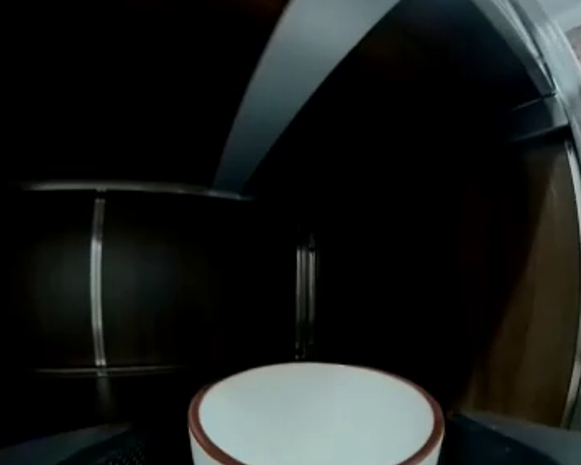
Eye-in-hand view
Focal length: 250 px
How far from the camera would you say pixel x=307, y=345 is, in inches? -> approx. 18.1 inches
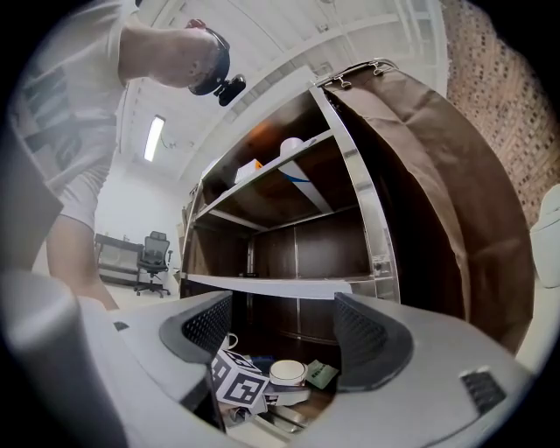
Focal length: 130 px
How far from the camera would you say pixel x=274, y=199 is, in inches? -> approx. 19.7 inches
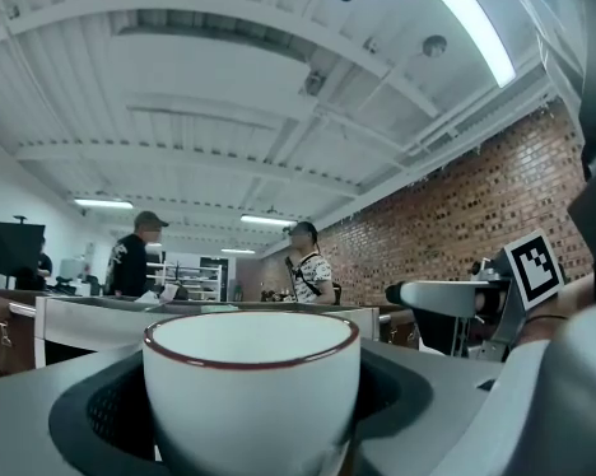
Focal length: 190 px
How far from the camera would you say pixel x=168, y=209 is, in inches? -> approx. 136.7 inches
